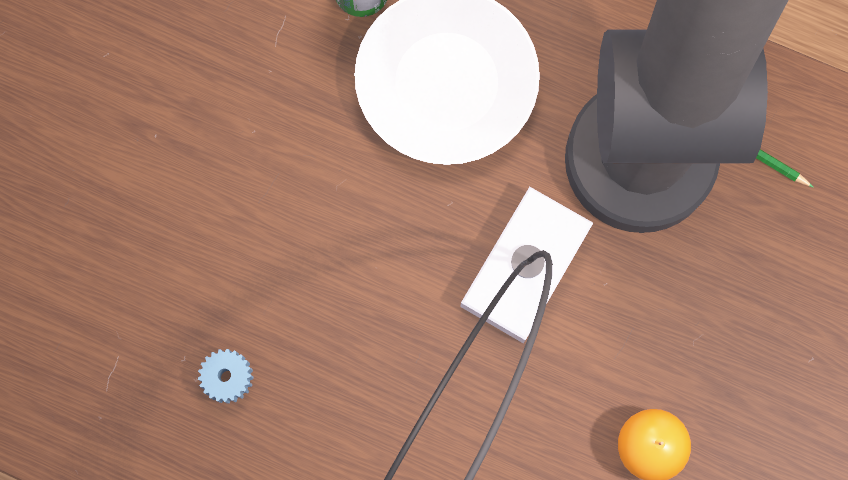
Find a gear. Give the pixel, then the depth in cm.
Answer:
(215, 374), 118.8 cm

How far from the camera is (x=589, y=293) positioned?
1.224m

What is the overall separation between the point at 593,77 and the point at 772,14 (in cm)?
41.4

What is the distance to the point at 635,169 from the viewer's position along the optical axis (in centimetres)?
114.0

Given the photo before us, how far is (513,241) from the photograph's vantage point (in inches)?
47.42

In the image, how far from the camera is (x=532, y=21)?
1276mm

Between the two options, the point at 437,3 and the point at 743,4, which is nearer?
the point at 743,4

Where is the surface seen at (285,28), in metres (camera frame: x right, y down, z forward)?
(-0.133, -0.202, 1.275)

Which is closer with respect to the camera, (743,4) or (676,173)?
(743,4)

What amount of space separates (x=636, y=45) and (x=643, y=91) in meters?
0.040

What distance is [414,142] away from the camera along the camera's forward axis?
123.6cm

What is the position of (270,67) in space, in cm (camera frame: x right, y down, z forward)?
(-14.6, -16.4, 126.7)

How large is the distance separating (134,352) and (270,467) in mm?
163

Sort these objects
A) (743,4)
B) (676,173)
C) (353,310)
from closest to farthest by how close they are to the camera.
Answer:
1. (743,4)
2. (676,173)
3. (353,310)

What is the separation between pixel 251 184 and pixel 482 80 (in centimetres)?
23.9

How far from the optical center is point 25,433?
119.8 cm

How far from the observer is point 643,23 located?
4.185ft

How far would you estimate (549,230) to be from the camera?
120.6 centimetres
